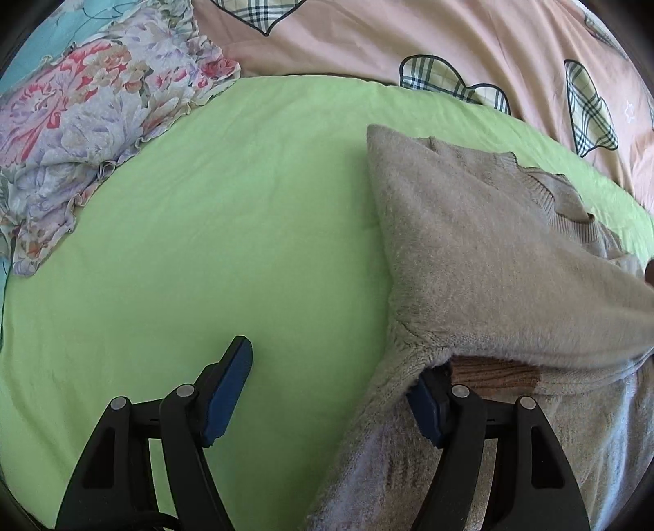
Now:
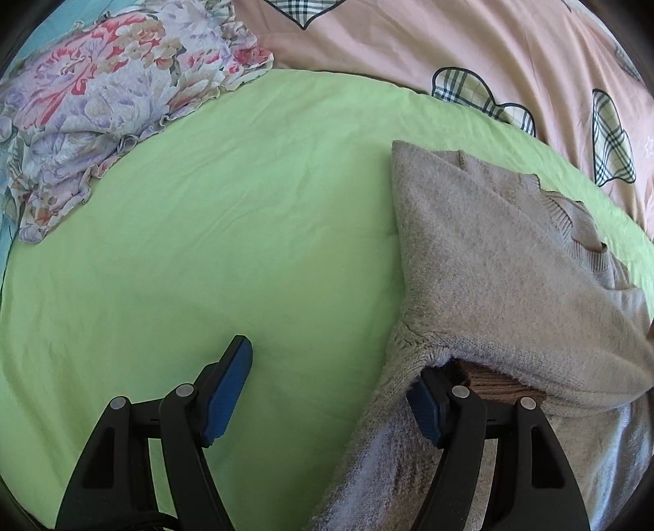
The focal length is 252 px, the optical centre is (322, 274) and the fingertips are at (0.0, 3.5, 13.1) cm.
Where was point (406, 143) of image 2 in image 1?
[383, 127]
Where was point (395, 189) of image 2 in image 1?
[373, 176]
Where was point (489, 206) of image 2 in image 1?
[469, 189]
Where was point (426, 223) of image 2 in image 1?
[411, 210]
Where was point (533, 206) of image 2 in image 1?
[512, 185]
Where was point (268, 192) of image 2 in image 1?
[241, 201]
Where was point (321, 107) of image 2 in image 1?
[288, 110]
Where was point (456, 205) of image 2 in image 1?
[441, 187]
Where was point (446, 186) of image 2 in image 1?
[427, 168]
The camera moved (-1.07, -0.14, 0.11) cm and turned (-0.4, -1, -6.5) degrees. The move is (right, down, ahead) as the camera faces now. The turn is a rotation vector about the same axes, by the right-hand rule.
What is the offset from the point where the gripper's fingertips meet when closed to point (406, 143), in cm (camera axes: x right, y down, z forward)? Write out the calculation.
In image 1: (383, 127)
Lens distortion: too large to triangulate
Estimated depth ≈ 18.4 cm
Right of the camera ≈ 7.1 cm
Down from the camera ≈ -11.0 cm
Offset = (right, down, depth) - fingertips = (7.1, -11.0, 18.4) - (0.0, 3.5, 13.1) = (7.1, -14.5, 5.3) cm
Would closing now pinch that exact spot? no
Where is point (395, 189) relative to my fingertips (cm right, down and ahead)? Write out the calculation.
In image 1: (373, 176)
Lens distortion: too large to triangulate
Estimated depth ≈ 16.1 cm
Right of the camera ≈ 5.0 cm
Down from the camera ≈ -5.8 cm
Offset = (right, down, depth) - fingertips = (5.0, -5.8, 16.1) - (0.0, 3.5, 13.1) = (5.0, -9.3, 3.0) cm
Would closing now pinch that exact spot? no
